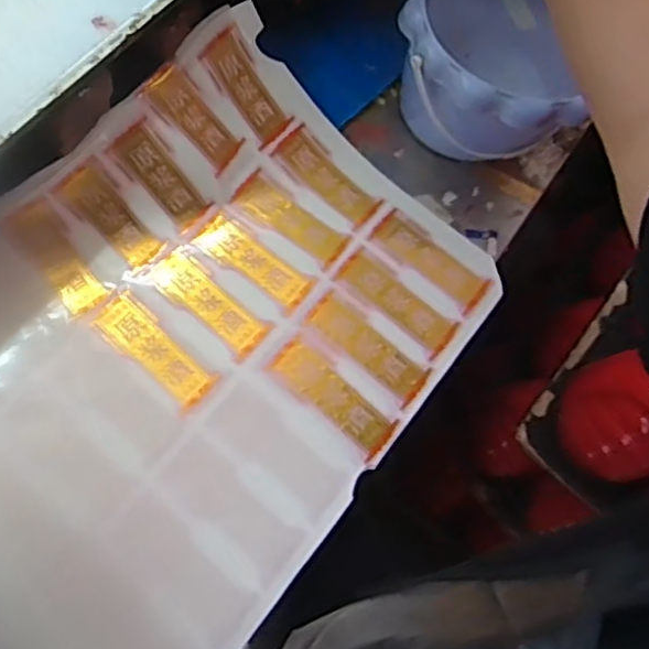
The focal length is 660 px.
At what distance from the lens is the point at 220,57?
1.523ft

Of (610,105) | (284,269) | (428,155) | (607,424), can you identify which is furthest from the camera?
(607,424)

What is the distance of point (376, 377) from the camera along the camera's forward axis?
0.493 meters

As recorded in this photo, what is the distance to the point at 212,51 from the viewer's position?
1.501ft

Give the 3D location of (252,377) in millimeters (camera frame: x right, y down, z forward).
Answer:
(-54, 35, 470)

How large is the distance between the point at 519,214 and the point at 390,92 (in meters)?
0.148

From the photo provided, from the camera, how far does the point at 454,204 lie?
553 millimetres

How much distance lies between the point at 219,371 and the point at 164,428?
2.11 inches

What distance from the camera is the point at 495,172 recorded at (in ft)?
1.893

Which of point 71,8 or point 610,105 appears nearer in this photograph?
point 610,105

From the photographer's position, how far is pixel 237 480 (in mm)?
451

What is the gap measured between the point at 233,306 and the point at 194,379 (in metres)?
0.060

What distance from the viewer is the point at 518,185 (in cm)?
57.9

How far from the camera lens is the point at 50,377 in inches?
17.10

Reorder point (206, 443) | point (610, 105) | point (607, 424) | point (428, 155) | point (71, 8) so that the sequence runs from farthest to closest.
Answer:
point (607, 424) → point (428, 155) → point (206, 443) → point (71, 8) → point (610, 105)

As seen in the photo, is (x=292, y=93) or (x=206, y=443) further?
(x=292, y=93)

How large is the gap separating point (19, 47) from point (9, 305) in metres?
0.177

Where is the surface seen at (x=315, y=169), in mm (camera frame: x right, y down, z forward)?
(-10, -127, 533)

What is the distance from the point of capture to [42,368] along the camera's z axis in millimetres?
435

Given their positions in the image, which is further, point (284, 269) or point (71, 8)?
point (284, 269)

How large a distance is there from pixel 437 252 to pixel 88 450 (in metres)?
0.297

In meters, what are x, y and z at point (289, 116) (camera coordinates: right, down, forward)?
(-0.030, -0.167, 0.518)

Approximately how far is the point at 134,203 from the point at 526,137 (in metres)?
0.285
